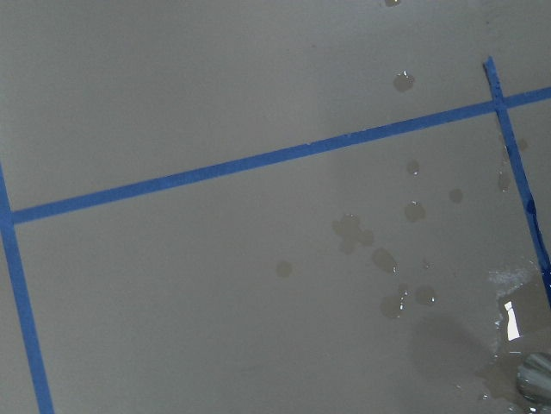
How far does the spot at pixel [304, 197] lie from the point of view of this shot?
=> 32.0 centimetres.
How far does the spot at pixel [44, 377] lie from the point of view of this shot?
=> 29.5 centimetres.
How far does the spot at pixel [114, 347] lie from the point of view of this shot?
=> 30.1 centimetres.
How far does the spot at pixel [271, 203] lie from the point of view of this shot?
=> 31.7 centimetres.
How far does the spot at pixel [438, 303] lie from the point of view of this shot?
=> 32.3 centimetres.
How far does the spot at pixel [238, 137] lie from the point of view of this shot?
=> 31.9 centimetres.
